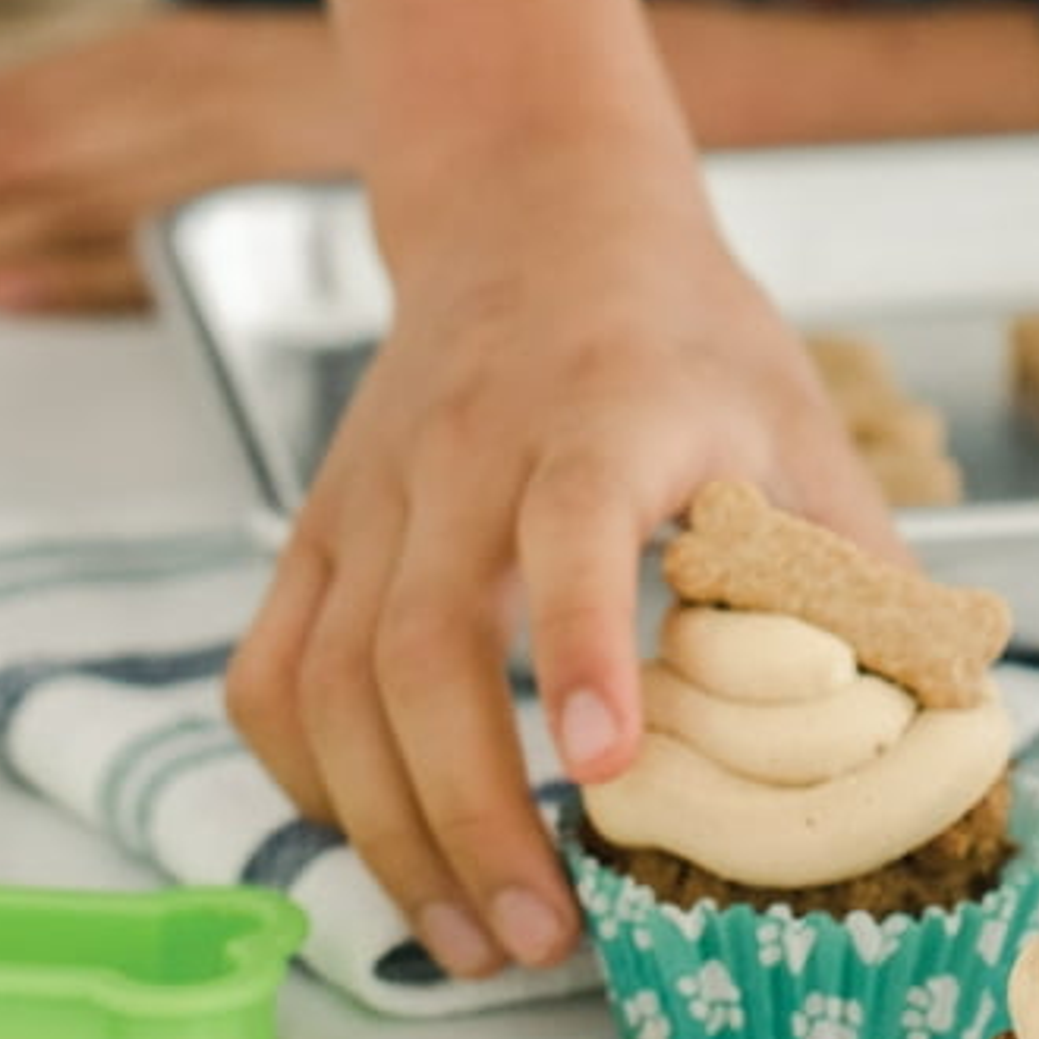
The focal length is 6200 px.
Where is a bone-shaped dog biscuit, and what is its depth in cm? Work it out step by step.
Pixel: (839, 593)
Endpoints: (687, 527), (993, 659)
Apparent size = sqrt((993 - 687)**2 + (659 - 527)**2) = 333 px
Real size ~ 4.6 cm
Depth = focal length * real size / apparent size = 6200 * 4.6 / 333 = 85.6 cm
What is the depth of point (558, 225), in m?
0.936
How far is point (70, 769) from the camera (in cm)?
94.4
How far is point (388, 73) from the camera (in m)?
0.994
